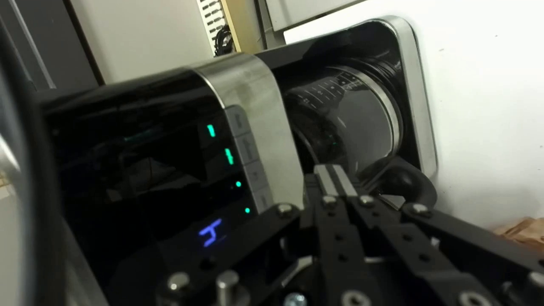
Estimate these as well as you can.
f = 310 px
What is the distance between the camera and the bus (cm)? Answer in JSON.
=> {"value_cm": null}
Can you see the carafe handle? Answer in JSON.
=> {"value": true}
